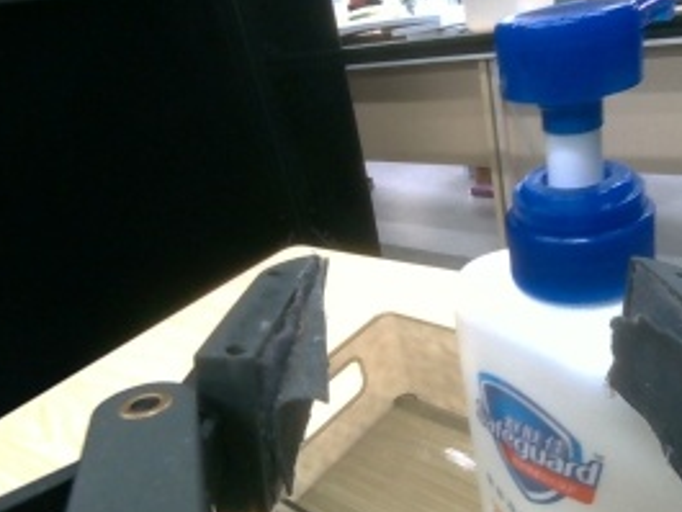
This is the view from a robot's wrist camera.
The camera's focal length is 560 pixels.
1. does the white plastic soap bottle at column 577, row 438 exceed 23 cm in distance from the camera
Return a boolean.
False
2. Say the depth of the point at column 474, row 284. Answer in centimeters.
Approximately 15.8 cm.
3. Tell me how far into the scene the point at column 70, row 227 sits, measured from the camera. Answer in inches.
Approximately 52.2 in.
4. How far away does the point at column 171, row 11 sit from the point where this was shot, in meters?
That's 1.391 m.
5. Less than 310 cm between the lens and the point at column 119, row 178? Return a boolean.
True
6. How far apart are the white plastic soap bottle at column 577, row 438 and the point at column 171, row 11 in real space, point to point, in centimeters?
About 147.9 cm.
